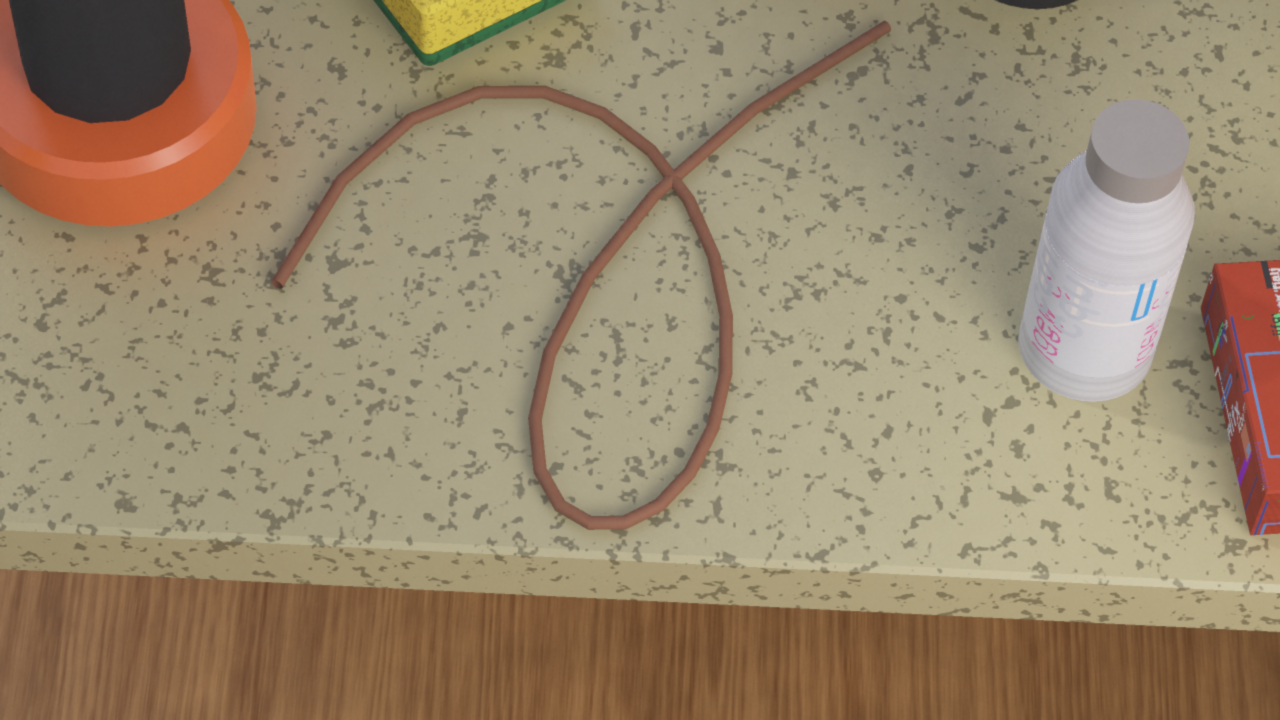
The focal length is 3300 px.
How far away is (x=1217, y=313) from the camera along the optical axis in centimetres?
109.1

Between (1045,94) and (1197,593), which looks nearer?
(1197,593)

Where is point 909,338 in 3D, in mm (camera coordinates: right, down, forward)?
(90, -7, 1105)

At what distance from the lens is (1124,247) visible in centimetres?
102.2

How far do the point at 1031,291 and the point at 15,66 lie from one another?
34.8cm

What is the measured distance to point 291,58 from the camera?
116.0 cm

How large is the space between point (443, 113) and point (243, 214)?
8.0cm

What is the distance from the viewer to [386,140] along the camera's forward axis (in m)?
1.137

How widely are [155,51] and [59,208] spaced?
6.8 cm

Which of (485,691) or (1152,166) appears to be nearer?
(1152,166)

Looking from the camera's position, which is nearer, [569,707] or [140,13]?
[140,13]

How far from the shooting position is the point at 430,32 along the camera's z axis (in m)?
1.143

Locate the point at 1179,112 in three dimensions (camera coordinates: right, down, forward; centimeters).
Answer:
(18.9, -8.7, 115.9)

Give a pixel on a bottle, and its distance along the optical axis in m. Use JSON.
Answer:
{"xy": [1109, 255], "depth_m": 1.025}

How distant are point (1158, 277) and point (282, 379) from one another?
11.30 inches

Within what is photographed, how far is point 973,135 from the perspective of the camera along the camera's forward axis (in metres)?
1.151

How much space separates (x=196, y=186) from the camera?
3.656 ft

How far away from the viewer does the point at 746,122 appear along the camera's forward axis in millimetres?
1148
